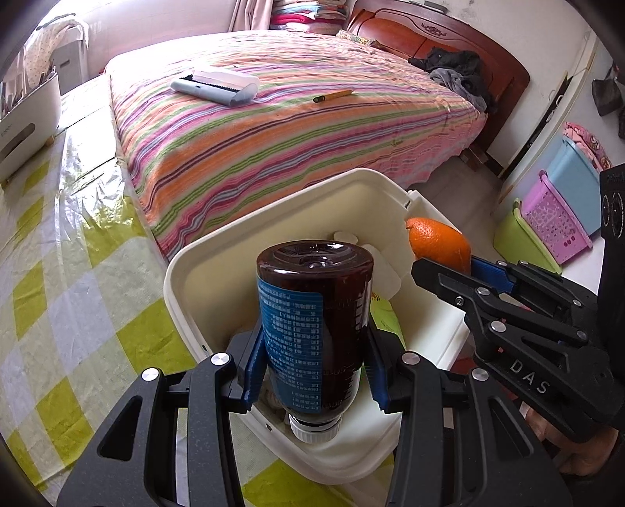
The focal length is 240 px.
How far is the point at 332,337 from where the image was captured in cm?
8.0

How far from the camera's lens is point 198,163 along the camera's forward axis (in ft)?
0.707

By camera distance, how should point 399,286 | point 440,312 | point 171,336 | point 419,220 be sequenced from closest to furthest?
1. point 171,336
2. point 419,220
3. point 440,312
4. point 399,286

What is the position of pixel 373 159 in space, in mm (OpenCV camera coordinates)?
(127, -207, 476)

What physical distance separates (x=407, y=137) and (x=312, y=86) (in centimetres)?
29.8

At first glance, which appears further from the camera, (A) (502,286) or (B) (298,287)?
(A) (502,286)

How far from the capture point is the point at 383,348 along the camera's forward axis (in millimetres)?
85

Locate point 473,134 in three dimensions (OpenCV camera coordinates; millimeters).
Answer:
(1022, -780, 1151)

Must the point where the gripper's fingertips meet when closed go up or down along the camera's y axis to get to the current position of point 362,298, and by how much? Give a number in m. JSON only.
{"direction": "up", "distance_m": 0.019}

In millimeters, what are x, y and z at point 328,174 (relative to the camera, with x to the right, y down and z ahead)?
(24, -140, 398)

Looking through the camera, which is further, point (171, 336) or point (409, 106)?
point (409, 106)

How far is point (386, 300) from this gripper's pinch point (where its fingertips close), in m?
0.138

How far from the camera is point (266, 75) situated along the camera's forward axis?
0.343m

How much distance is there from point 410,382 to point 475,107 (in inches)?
60.31

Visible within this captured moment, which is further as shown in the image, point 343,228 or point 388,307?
point 343,228

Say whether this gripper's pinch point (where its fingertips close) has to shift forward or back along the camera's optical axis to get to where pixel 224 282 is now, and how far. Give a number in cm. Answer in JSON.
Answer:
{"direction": "forward", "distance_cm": 3.2}

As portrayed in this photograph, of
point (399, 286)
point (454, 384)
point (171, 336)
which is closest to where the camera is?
point (454, 384)

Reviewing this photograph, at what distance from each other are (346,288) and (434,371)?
0.143ft

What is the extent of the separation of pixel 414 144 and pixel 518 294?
0.601 metres

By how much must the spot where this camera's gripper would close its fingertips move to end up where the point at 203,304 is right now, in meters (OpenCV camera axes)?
(-0.076, -0.001, 0.022)

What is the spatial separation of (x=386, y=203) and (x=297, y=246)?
0.165 m

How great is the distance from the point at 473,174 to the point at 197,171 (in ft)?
5.871

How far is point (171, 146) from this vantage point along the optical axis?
8.00 inches

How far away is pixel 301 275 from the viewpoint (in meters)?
0.080

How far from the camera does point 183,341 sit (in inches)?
4.51

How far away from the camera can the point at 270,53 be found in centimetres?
49.4

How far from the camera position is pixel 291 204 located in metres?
0.178
